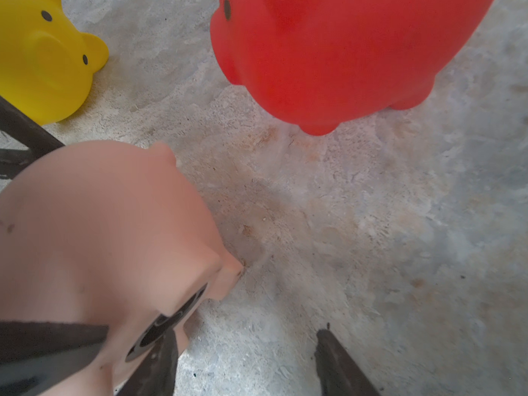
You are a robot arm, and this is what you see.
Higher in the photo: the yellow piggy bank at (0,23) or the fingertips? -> the yellow piggy bank at (0,23)
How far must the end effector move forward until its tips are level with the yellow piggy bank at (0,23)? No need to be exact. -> 16 cm
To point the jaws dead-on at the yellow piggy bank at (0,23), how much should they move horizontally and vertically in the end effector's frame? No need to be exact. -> left: 18 cm and up: 11 cm
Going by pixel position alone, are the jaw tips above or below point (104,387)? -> above
